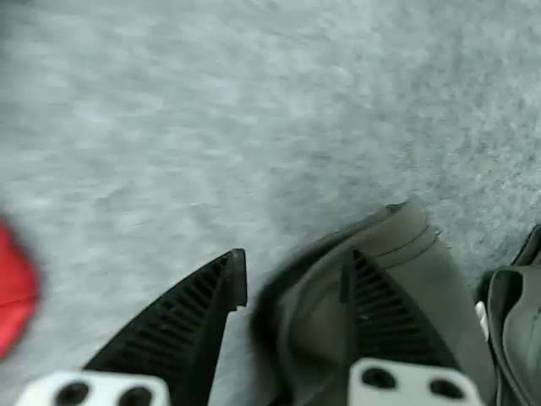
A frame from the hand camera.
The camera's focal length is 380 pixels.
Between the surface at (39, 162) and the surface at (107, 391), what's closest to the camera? the surface at (107, 391)
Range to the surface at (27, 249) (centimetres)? 16.5 centimeters
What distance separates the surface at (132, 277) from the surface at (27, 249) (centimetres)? 4.5 centimeters
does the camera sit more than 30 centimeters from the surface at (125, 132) nope
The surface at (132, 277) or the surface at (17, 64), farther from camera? the surface at (132, 277)
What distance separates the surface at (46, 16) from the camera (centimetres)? 14.6 centimeters
